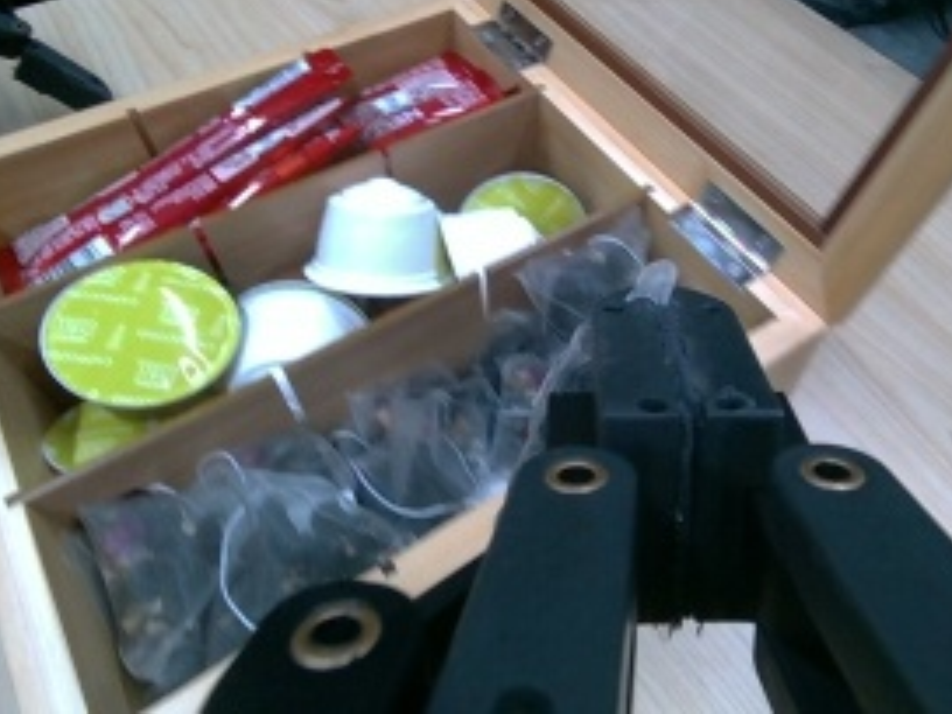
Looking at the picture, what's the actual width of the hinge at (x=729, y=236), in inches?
roughly 0.8 inches
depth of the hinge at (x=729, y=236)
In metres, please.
roughly 0.263 metres
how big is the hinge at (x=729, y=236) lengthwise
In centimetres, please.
roughly 3.6 centimetres
